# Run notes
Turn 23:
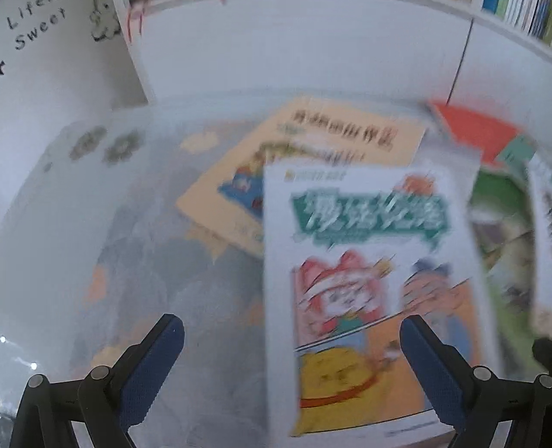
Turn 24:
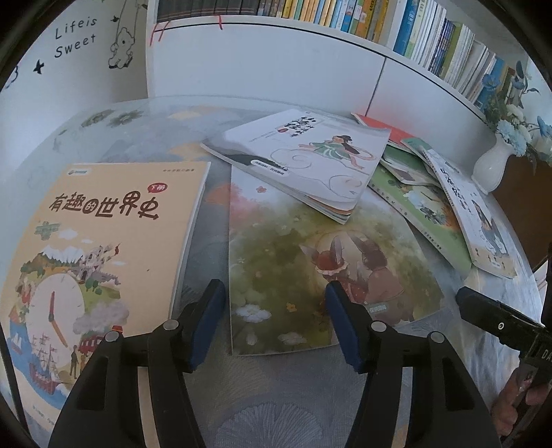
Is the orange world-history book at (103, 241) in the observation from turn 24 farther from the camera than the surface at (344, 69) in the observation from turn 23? No.
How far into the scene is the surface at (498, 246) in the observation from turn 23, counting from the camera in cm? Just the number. 17.5
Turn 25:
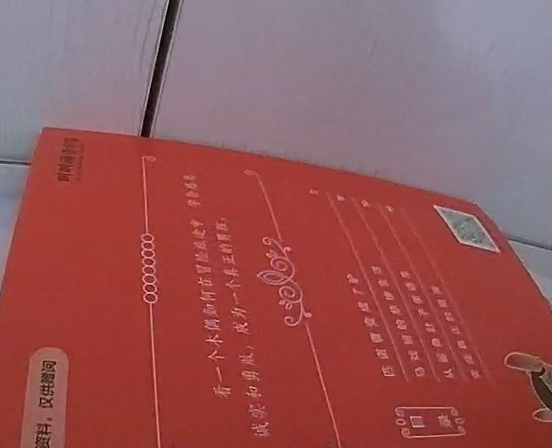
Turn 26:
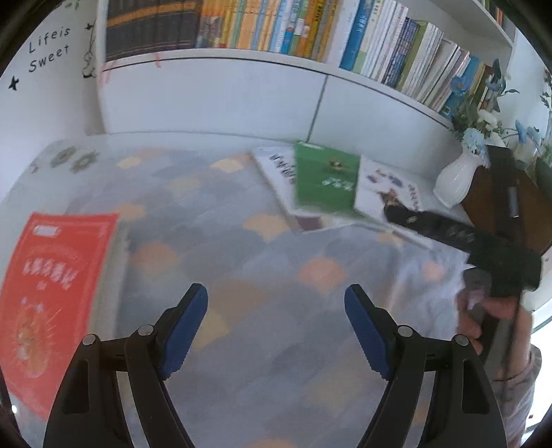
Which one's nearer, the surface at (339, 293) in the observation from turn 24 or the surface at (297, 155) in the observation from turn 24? surface at (339, 293) in the observation from turn 24
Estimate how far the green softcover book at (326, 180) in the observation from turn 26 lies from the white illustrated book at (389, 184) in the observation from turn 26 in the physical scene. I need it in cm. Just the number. 16.6
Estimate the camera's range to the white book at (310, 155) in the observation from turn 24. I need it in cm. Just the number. 20.7
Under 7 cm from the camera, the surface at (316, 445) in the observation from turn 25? No.
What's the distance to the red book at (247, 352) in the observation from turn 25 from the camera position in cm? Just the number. 13.4
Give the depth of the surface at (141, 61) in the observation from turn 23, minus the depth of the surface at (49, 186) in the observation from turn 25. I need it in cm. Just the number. 16.3
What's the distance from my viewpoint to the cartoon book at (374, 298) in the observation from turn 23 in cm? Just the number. 16.1
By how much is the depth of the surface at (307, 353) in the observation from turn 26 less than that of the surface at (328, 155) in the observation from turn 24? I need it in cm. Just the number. 2.8
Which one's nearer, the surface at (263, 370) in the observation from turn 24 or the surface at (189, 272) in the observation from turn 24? surface at (263, 370) in the observation from turn 24
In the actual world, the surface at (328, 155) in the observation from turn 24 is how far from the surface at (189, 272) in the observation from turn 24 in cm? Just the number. 17.4
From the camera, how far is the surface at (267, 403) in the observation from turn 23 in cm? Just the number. 14.1
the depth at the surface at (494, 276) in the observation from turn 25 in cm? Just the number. 21.6
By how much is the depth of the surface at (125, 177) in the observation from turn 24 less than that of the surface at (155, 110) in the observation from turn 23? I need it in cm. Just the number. 24.2
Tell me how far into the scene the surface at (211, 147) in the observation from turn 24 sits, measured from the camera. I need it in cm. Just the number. 20.5
